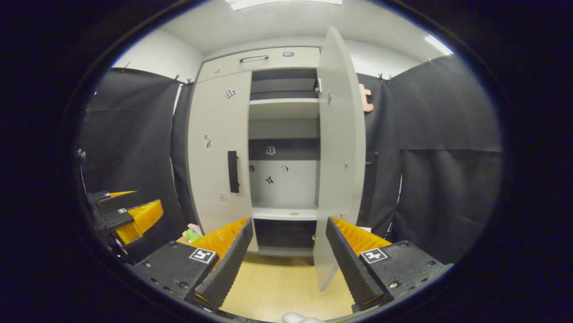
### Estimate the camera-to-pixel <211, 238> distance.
The camera is 3.7 inches from pixel <211, 238>.

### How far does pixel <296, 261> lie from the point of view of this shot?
26.0 inches, roughly.

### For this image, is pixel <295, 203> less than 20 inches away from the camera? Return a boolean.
false

